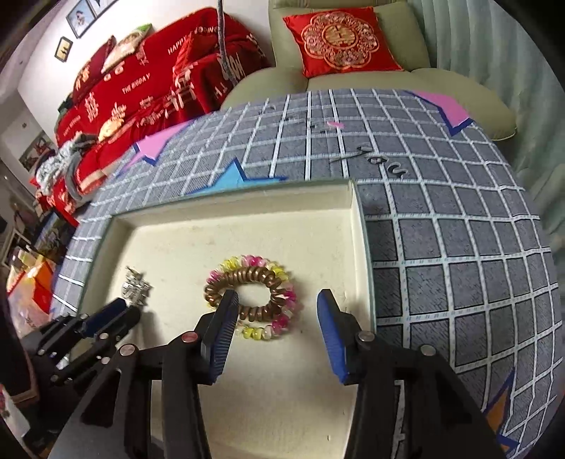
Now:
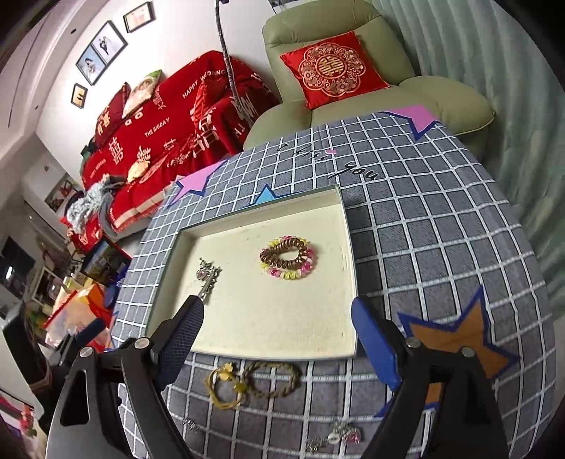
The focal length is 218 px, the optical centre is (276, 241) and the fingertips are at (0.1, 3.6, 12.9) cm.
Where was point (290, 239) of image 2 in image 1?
[258, 267]
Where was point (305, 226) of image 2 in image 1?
[287, 236]
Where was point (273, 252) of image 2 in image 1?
[227, 282]
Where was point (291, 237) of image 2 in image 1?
[260, 260]
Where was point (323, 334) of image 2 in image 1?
[299, 433]
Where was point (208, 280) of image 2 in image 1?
[134, 300]
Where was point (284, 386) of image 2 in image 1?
out of view
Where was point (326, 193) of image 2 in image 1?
[329, 189]
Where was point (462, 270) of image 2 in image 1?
[502, 348]
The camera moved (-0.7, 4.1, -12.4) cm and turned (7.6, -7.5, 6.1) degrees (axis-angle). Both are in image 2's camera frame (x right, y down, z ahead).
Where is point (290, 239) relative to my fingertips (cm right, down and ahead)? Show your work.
Match in image 1: (258, 267)
Lens distortion: small
Without the rotation = (258, 267) rotated by (-7.6, 7.5, -6.1) degrees = (291, 297)
Parallax in y = 297 − 239 = 58 px
Pixels from centre = 297 − 241 = 56 px
Depth = (focal length × move down − pixels from centre × move ahead) / parallax = (218 × 4.1 − 56 × (-12.4)) / 58 = (893.8 − (-694.4)) / 58 = 1588.2 / 58 = 27.4 cm
Right of the camera = (x − centre x) × depth / focal length = (290 − 276) × 27.4 / 218 = 1.8 cm
Down from the camera = (y − centre y) × depth / focal length = (239 − 241) × 27.4 / 218 = -0.3 cm
Offset = (right, down, depth) − fingertips = (1.8, -0.3, 27.4) − (0.1, 3.6, 12.9) = (1.7, -3.9, 14.5) cm
If I closed now, would that point be between the fingertips? no
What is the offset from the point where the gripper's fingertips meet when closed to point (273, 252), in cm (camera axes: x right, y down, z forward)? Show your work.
Match in image 1: (227, 282)
Lens distortion: small
Without the rotation = (227, 282) rotated by (-7.6, 7.5, -6.1) degrees = (261, 315)
Parallax in y = 315 − 252 = 63 px
Pixels from centre = 315 − 241 = 74 px
Depth = (focal length × move down − pixels from centre × move ahead) / parallax = (218 × 4.1 − 74 × (-12.4)) / 63 = (893.8 − (-917.6)) / 63 = 1811.4 / 63 = 28.8 cm
Right of the camera = (x − centre x) × depth / focal length = (273 − 276) × 28.8 / 218 = -0.4 cm
Down from the camera = (y − centre y) × depth / focal length = (252 − 241) × 28.8 / 218 = 1.5 cm
Offset = (right, down, depth) − fingertips = (-0.4, 1.5, 28.8) − (0.1, 3.6, 12.9) = (-0.5, -2.1, 15.9) cm
If I closed now, would that point be between the fingertips? no
